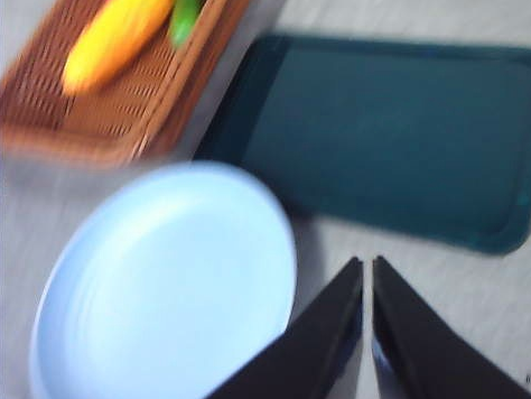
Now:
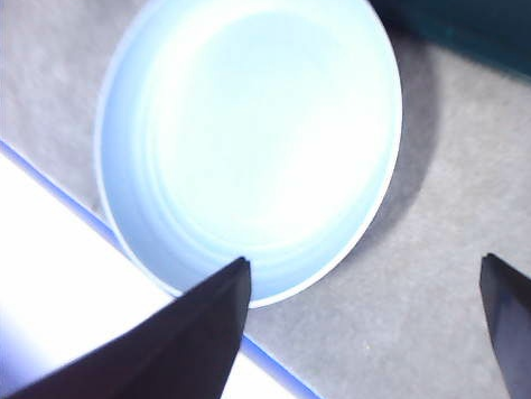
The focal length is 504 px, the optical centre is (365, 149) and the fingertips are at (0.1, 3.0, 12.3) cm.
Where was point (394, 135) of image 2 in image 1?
[290, 286]
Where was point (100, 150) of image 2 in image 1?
[38, 341]
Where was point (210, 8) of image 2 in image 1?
[138, 214]
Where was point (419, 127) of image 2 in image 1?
[309, 276]
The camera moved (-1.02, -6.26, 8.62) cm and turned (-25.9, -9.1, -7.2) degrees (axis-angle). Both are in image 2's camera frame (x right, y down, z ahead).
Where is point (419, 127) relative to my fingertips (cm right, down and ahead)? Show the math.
In image 1: (309, 276)
Lens distortion: small
Corrected for the turn = (309, 276) rotated by (25.9, 9.1, 7.2) degrees = (390, 41)
Disparity in y = 41 - 127 = -86 px
Pixels from centre = 41 - 149 = -108 px
Depth = (focal length * move down - pixels from centre * move ahead) / disparity = (504 * (-6.26) - (-108) * 8.62) / (-86) = (-3155.04 - (-930.96)) / (-86) = -2224.08 / (-86) = 25.9 cm
Right of the camera = (x - centre x) * depth / focal length = (419 - 365) * 25.9 / 504 = 2.8 cm
Down from the camera = (y - centre y) * depth / focal length = (127 - 149) * 25.9 / 504 = -1.1 cm
From the fingertips = (right, down, depth) - fingertips = (2.8, -1.1, 25.9) - (0.1, 3.0, 12.3) = (2.7, -4.1, 13.6) cm
Between the fingers? no
